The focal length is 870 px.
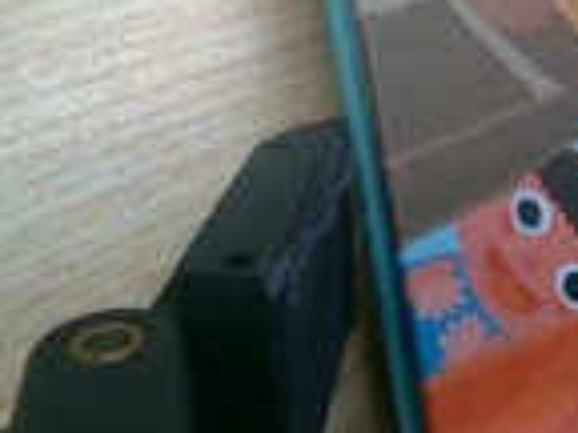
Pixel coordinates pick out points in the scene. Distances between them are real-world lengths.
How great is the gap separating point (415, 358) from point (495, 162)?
0.025 metres

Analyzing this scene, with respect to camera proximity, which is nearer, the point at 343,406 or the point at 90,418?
the point at 90,418

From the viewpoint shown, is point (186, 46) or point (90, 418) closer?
point (90, 418)

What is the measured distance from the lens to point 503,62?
0.333 feet

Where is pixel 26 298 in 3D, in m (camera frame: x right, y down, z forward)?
(-0.028, 0.009, 0.103)

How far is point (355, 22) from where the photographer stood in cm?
9.9

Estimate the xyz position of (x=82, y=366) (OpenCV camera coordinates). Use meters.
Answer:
(-0.014, 0.011, 0.068)

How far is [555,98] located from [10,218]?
6.4 cm

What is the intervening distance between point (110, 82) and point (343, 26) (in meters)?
0.029

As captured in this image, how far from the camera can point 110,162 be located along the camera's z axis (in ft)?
0.351

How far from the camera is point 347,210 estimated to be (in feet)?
0.301

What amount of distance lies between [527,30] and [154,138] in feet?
0.154

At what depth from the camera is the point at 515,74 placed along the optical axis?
0.333 ft

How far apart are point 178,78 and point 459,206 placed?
0.039 meters

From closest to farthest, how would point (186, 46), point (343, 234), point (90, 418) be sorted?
point (90, 418)
point (343, 234)
point (186, 46)

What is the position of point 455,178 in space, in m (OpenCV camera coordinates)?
(0.019, -0.004, 0.097)

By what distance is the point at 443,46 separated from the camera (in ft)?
0.329

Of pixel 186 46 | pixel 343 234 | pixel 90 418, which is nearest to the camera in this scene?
pixel 90 418

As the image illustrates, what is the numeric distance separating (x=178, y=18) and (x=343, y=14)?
0.022 meters

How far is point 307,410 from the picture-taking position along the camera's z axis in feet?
0.258

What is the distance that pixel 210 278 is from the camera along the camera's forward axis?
0.228 feet

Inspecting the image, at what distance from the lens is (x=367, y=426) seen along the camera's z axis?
10.5 centimetres
